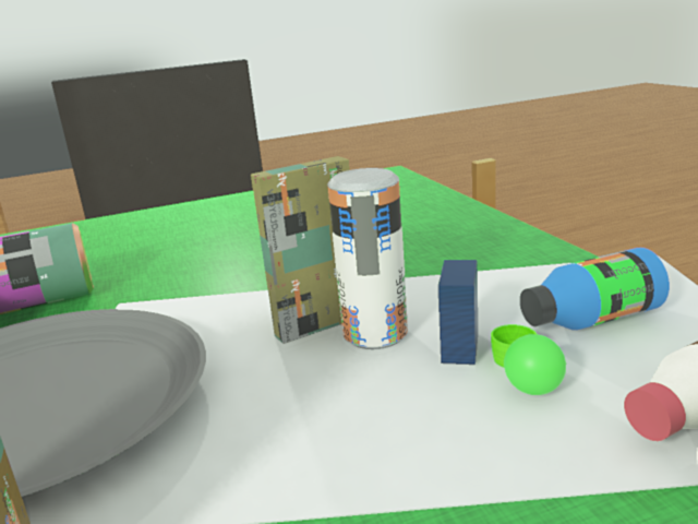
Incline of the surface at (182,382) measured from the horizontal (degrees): 30 deg
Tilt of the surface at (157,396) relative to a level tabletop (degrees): 1 deg
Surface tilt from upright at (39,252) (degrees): 39 deg
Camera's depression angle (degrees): 22 deg
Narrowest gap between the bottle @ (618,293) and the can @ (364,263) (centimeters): 8.8cm
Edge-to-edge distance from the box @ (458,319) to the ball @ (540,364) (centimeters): 3.0cm
